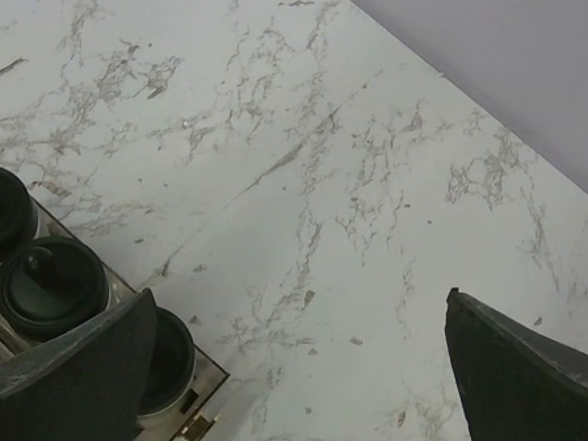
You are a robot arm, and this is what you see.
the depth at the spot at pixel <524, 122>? It's roughly 0.583m from the lens.
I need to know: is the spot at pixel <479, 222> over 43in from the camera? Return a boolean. false
